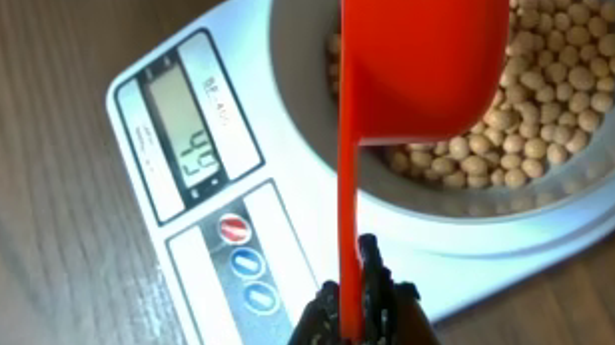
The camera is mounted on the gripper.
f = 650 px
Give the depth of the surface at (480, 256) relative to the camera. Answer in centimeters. 21.2 centimeters
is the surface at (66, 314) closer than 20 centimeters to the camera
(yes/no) no
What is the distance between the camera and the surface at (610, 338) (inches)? 8.9 inches
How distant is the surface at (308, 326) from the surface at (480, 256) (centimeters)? 13.4 centimeters
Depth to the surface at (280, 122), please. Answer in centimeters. 25.4 centimeters
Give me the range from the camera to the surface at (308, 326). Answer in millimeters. 91 millimeters
